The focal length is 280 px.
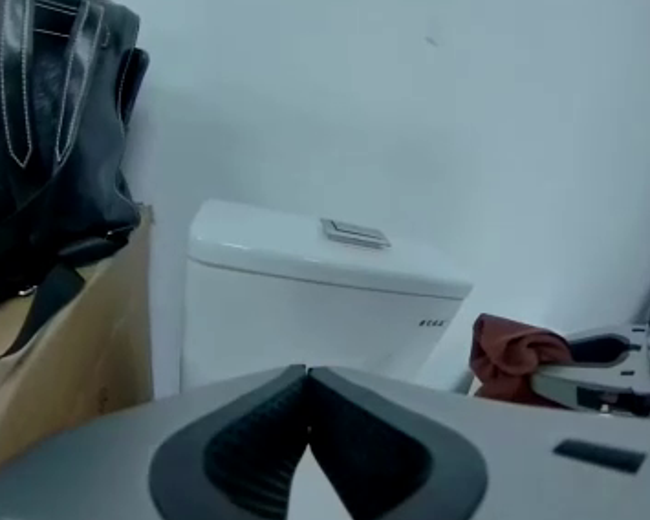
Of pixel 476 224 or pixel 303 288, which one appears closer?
pixel 303 288

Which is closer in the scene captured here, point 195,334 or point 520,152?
point 195,334

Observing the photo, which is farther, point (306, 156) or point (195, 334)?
point (306, 156)

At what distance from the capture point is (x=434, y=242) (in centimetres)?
56.5

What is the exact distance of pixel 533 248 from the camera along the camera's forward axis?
65.8cm

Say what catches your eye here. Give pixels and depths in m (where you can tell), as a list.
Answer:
- toilet tank (319, 293): 0.288 m
- bag (17, 119)

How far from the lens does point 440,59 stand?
0.40m

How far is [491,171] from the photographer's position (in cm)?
51.9

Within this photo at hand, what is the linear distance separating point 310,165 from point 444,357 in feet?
2.23

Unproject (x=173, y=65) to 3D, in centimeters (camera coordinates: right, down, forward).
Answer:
(-22.3, -28.7, 31.6)

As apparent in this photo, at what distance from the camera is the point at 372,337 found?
1.121 feet

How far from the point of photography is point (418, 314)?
0.34m

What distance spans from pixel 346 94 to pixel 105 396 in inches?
22.44

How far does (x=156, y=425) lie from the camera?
0.06 meters

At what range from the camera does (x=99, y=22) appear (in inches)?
6.39

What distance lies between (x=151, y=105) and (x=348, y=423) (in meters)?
0.47

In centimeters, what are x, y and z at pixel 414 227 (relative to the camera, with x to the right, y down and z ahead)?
(17.9, -6.2, 53.6)

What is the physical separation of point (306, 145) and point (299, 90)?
8.7cm
